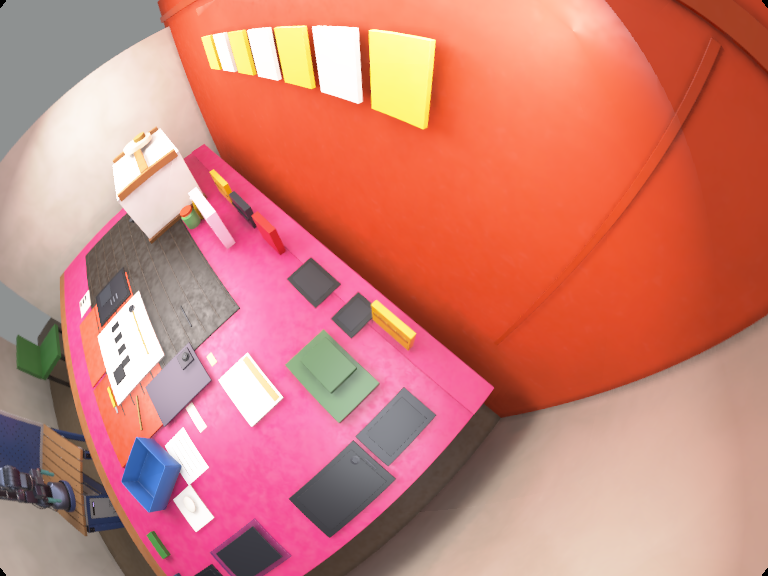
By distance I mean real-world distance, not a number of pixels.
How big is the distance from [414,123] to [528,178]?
28.9 cm

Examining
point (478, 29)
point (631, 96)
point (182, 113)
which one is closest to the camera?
point (631, 96)

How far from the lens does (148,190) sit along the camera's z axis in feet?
4.07

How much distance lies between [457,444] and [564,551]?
1328 mm

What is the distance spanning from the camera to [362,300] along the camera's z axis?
1.23 metres

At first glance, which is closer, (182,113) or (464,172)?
(464,172)

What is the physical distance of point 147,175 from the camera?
116.8 centimetres

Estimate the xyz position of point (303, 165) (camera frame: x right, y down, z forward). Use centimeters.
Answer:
(-39.8, -60.5, 128.8)

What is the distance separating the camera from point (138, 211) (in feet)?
4.12

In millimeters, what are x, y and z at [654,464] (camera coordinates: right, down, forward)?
(576, 376, 326)

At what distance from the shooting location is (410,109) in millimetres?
567

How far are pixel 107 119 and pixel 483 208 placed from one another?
2.89 m

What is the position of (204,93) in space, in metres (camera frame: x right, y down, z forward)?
(-1.427, -1.546, 1.587)

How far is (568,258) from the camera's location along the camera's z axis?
0.59m

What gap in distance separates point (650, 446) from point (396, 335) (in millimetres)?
932

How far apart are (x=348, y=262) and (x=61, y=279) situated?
2645 mm

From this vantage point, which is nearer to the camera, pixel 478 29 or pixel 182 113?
pixel 478 29

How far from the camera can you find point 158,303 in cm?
123.3

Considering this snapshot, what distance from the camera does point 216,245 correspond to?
142.0 centimetres

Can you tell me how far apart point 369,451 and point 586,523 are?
0.77 metres

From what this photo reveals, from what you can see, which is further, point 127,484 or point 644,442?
point 127,484

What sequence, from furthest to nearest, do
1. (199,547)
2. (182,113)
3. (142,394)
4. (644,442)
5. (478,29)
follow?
(182,113) → (142,394) → (199,547) → (644,442) → (478,29)

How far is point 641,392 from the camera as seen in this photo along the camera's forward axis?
1.791 feet
